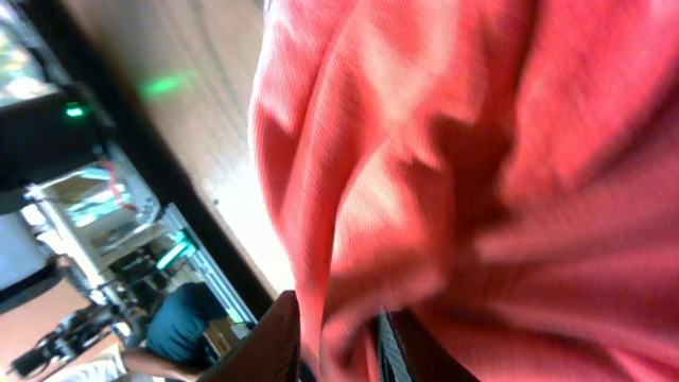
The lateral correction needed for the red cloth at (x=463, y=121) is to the right.
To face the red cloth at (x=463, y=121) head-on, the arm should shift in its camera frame up.
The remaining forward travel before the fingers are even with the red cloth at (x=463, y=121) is 2.3 centimetres.
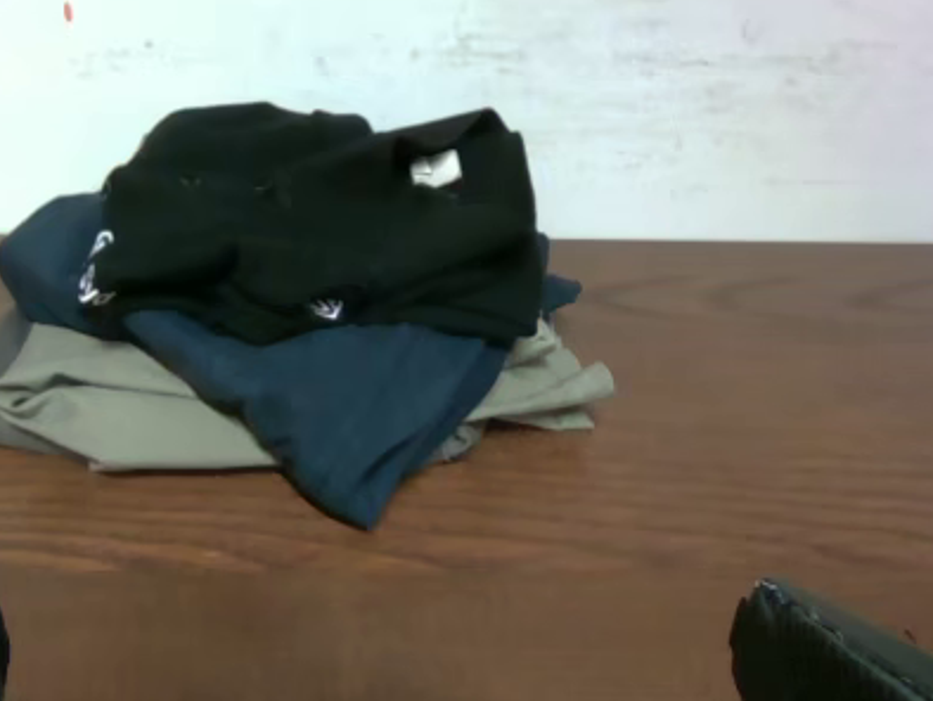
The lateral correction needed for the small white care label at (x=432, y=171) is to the right.
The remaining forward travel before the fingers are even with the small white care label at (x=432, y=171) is 35.2 centimetres.
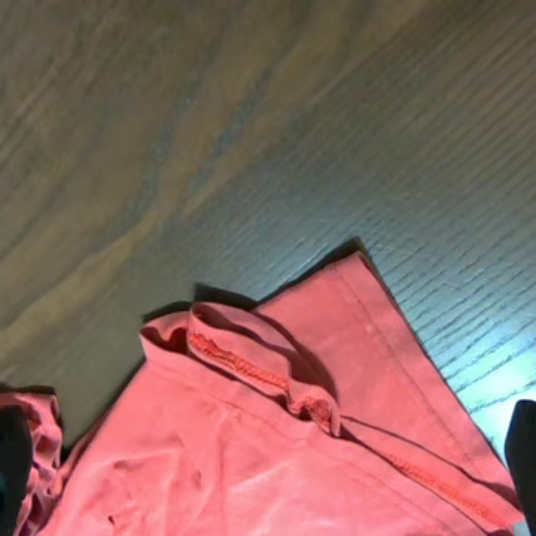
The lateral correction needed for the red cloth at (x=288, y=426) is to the right.
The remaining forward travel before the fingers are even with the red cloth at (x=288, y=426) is 12.0 centimetres.
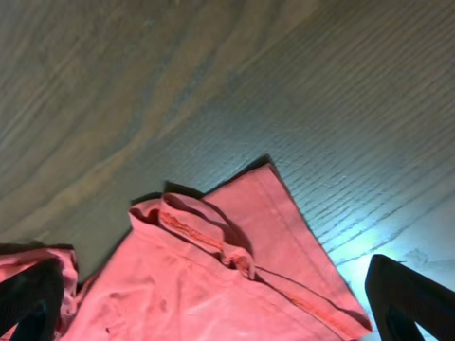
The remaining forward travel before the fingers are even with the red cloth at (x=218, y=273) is 12.1 centimetres.
